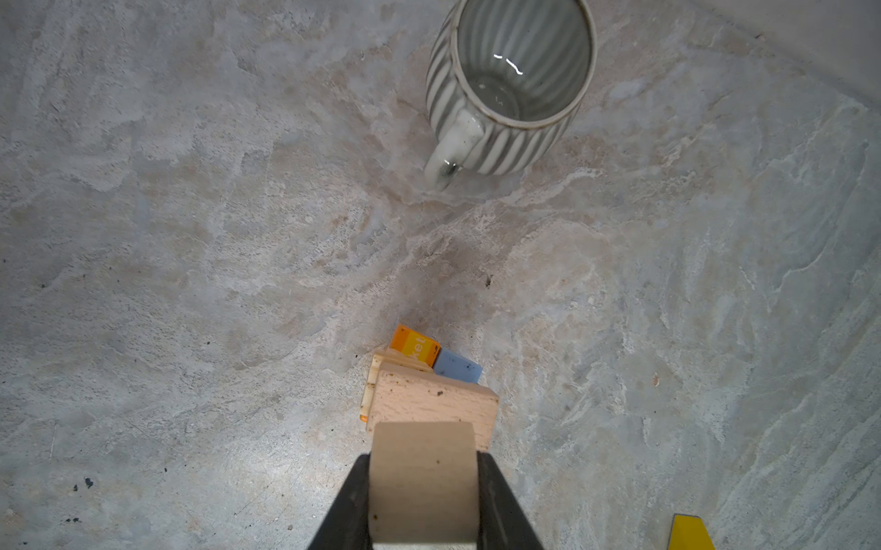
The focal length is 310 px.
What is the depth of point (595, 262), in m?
0.267
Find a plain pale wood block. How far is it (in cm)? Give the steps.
Pixel: (414, 396)
Edge pixels: (372, 396), (494, 422)
Size in pixels = √((494 - 372)² + (422 - 396)²) = 125 px
True size ≈ 5.9 cm
Depth = focal length · true size / size in pixels = 310 · 5.9 / 125 = 14.6 cm
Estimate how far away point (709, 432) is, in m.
0.288
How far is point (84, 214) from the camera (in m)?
0.214
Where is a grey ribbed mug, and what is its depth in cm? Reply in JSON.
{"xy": [512, 63], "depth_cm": 21.3}
